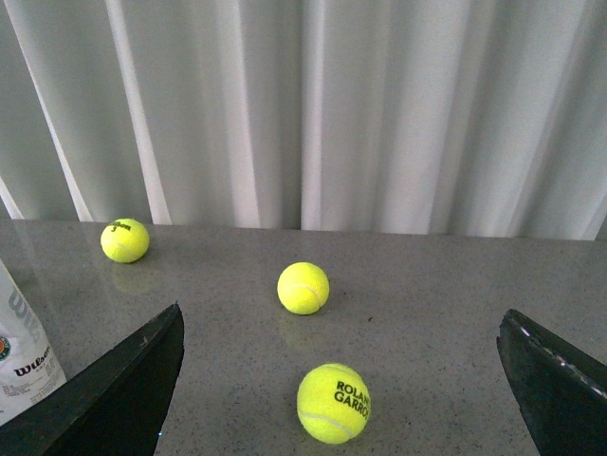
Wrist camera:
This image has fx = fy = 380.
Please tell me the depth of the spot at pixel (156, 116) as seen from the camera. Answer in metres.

around 0.60 m

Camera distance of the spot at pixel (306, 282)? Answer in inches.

around 19 in

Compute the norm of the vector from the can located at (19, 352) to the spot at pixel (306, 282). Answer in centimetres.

around 29 cm

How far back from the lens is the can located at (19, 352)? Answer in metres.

around 0.31 m

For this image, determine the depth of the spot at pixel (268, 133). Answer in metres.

around 0.62 m

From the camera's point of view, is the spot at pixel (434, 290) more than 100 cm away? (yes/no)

no

